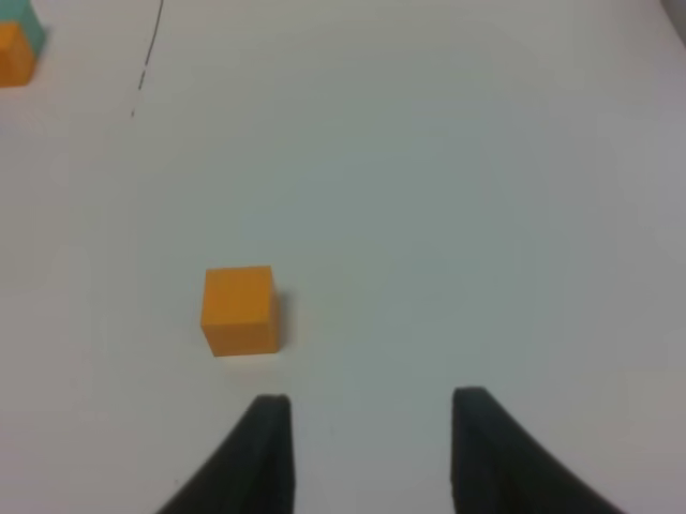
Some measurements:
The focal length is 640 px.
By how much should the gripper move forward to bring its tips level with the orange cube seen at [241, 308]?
About 23.7 centimetres
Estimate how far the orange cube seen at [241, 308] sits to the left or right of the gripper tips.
6.1 centimetres left
